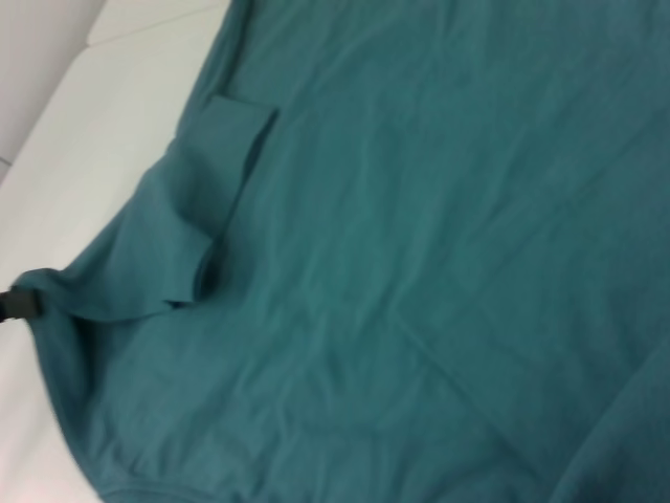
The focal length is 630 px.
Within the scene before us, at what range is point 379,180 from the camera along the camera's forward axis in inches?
13.76

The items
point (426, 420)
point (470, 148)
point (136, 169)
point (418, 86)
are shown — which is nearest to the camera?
point (426, 420)

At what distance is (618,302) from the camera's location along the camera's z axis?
24.0cm

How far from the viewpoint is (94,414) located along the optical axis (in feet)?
1.353

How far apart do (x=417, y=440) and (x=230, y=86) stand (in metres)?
0.340

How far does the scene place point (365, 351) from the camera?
0.302m

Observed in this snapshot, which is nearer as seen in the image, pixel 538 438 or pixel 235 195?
pixel 538 438

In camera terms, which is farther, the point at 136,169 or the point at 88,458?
the point at 136,169

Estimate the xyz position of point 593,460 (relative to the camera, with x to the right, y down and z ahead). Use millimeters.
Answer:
(87, 72, 222)

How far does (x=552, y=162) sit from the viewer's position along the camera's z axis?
0.284 metres

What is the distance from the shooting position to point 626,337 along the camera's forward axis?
23.3 centimetres

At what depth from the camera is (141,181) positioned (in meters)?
0.471

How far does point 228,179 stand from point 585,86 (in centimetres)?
24.0

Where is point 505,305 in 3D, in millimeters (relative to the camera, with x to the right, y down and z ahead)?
(69, 22, 268)

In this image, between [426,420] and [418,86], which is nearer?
[426,420]

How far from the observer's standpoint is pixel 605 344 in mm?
237

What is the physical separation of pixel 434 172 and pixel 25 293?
30.1 centimetres

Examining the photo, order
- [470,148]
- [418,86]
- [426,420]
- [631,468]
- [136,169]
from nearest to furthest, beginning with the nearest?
[631,468] → [426,420] → [470,148] → [418,86] → [136,169]

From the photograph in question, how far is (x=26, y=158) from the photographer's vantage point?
760 mm

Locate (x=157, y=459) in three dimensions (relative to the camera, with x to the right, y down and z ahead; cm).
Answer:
(-10.3, 11.5, 35.9)

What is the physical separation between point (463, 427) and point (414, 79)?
0.206 meters

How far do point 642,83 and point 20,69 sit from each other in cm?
77.7

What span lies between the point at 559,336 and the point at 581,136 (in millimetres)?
92
